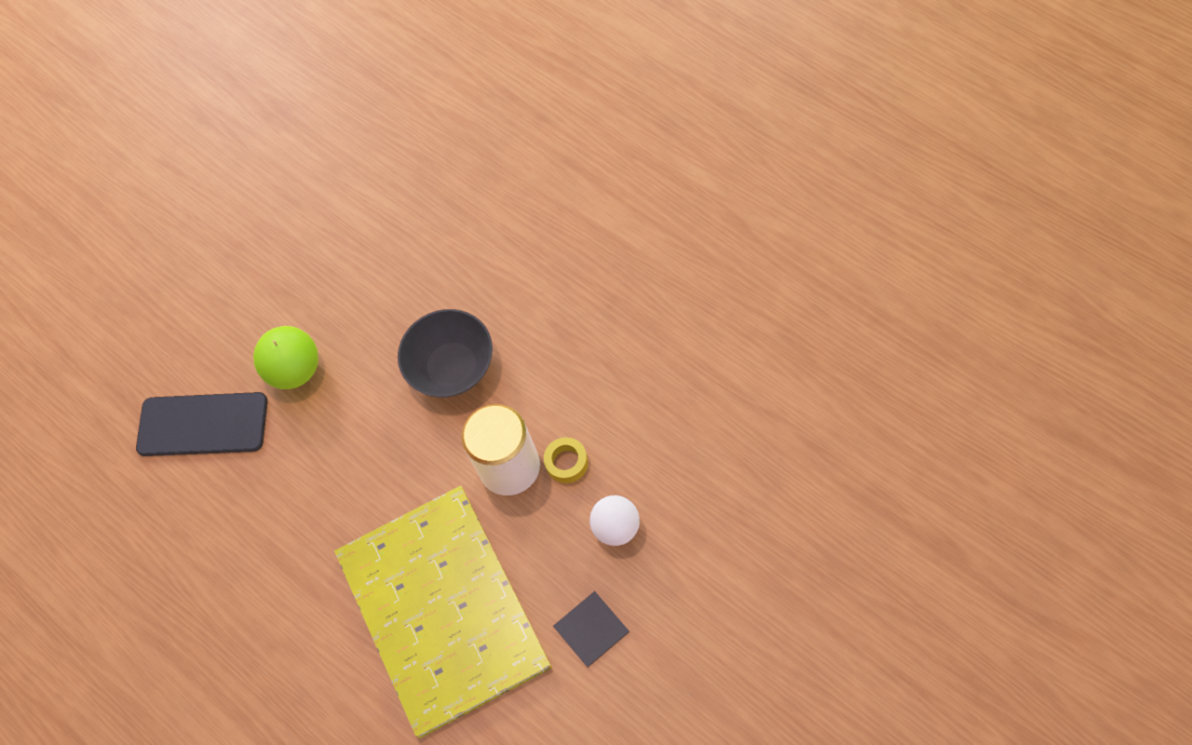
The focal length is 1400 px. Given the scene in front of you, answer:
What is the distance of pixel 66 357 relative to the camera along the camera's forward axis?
1.80m

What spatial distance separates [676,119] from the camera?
1843 mm

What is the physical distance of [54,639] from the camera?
1641mm

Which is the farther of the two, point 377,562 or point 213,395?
point 213,395

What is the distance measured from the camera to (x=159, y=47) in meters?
2.00

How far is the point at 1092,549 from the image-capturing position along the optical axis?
154.3cm

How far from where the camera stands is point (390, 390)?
67.94 inches

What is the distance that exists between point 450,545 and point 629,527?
0.21 metres

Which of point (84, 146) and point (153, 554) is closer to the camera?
point (153, 554)

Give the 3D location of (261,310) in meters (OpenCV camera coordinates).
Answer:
(-0.431, -0.080, 1.795)

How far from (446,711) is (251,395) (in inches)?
18.78

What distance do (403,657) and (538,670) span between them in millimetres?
155

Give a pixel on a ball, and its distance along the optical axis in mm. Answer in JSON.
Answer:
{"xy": [615, 521], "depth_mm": 1563}

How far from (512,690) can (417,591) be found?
15.8cm

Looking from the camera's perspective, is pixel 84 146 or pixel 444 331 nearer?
pixel 444 331

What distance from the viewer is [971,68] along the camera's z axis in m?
1.82

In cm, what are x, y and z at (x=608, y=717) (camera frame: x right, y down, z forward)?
(1.4, 37.8, 152.8)

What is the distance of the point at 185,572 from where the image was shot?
5.437ft
